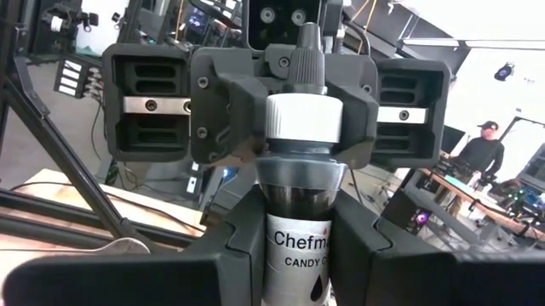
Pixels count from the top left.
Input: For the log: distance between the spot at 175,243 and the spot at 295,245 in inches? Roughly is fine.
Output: I'd say 19 inches.
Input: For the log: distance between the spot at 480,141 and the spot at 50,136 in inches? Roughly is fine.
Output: I'd say 178 inches.
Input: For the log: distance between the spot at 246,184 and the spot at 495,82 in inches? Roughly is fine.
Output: I'd say 209 inches.
